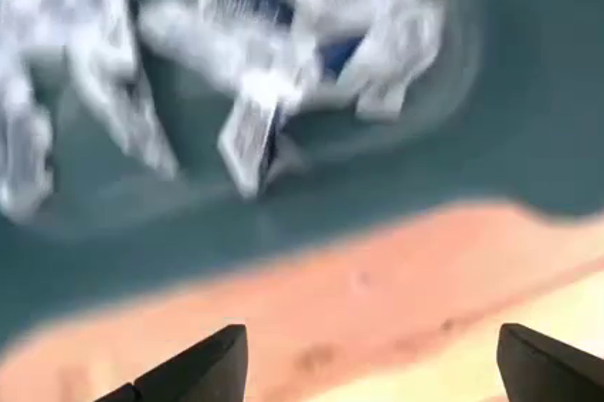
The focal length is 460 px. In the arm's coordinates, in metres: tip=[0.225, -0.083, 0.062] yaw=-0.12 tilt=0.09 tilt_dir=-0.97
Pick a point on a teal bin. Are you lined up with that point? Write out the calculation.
Teal bin: at (552, 128)
Where the gripper would land: (345, 236)
Error right in the picture ≈ 0.073 m
Error up in the picture ≈ 0.039 m
Picture right, in the arm's axes = (cos(yaw), sin(yaw)) = (cos(-0.12), sin(-0.12)) = (0.993, -0.120)
Picture up, in the arm's axes = (-sin(yaw), cos(yaw)) = (0.120, 0.993)
Move = error right · picture right + error up · picture up = 0.073 · (0.993, -0.120) + 0.039 · (0.120, 0.993) = (0.077, 0.030) m
Target = tip + move = (0.225, -0.083) + (0.077, 0.030) = (0.302, -0.053) m
Length of the move = √(0.077² + 0.030²) = 0.083 m
Lined up (within 0.02 m)? 0.083 ≥ 0.02, so no
